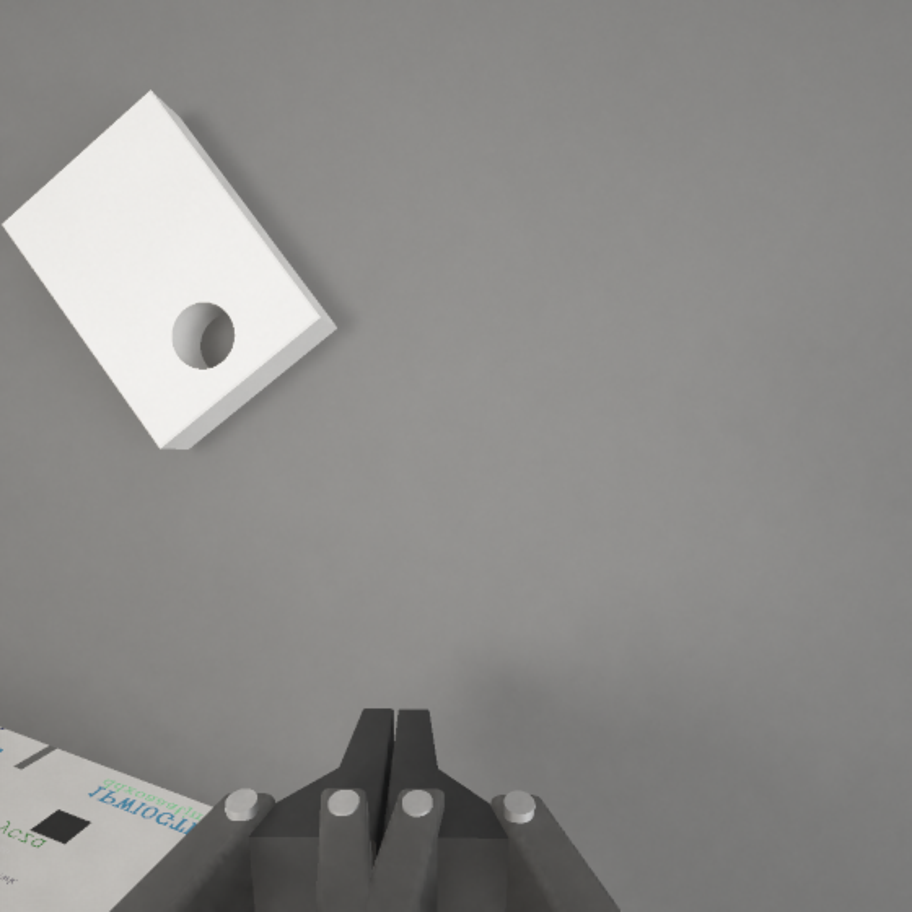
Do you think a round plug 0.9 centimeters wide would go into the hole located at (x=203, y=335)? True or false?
True.
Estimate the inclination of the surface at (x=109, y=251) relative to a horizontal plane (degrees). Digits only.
0
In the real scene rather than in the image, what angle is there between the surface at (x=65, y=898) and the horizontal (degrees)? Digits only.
90
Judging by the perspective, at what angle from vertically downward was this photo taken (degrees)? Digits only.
8
